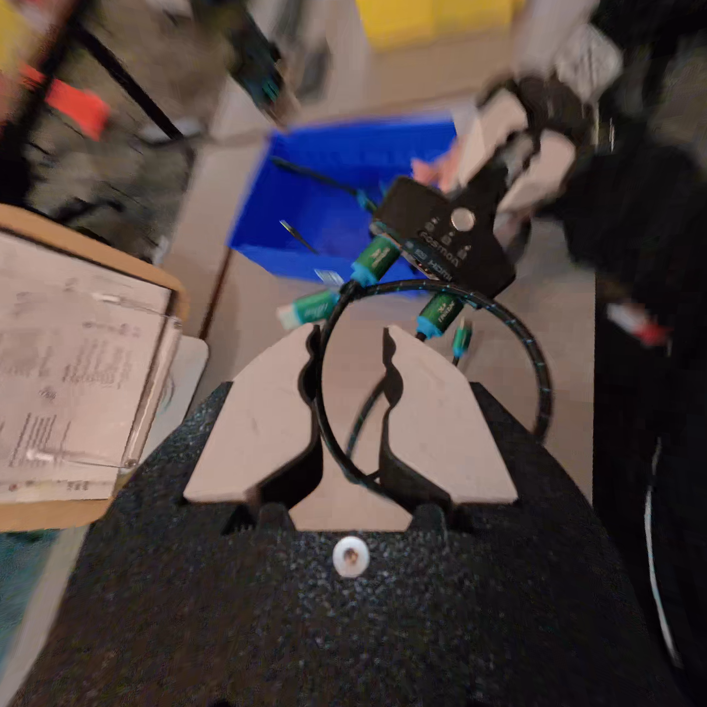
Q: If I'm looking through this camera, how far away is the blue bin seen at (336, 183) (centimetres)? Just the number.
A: 50.8
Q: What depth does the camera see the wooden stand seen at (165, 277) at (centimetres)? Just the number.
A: 43.4
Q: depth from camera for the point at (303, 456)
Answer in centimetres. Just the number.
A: 7.0
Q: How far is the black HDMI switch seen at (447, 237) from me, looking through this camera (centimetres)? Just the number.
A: 18.1
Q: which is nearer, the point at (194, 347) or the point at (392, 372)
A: point at (392, 372)
